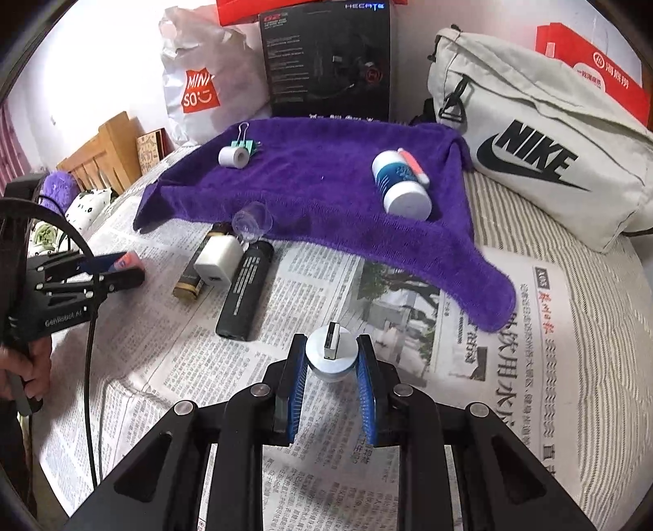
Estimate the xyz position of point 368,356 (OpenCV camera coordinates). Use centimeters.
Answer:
(1.6, 3.6, 9.3)

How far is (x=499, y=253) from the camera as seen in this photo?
170 millimetres

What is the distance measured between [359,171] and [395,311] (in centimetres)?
17.0

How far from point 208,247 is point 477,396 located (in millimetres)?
199

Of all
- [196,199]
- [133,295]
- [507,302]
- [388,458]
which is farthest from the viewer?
[196,199]

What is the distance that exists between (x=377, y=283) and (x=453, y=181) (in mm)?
118

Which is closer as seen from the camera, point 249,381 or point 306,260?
point 249,381

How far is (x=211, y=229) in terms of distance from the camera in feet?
0.735

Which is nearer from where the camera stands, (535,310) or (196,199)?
(535,310)

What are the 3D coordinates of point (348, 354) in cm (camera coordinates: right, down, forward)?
(0.9, 3.7, 10.0)

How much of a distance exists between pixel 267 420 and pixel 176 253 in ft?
0.647

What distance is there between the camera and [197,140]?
404 mm

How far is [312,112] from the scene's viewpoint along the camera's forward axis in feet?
1.221

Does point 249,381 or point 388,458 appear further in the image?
point 249,381

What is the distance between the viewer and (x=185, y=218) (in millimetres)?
235

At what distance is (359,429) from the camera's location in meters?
0.105

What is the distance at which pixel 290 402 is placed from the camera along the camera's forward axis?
0.224 ft

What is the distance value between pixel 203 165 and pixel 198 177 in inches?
0.87

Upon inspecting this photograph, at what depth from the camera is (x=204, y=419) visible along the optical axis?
62mm

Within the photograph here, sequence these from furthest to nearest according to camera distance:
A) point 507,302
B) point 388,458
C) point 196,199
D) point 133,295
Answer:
1. point 196,199
2. point 133,295
3. point 507,302
4. point 388,458

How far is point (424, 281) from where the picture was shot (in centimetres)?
16.2

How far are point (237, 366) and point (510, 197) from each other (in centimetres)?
31.5

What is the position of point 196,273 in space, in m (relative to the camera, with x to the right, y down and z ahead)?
(-0.098, 0.005, 0.174)
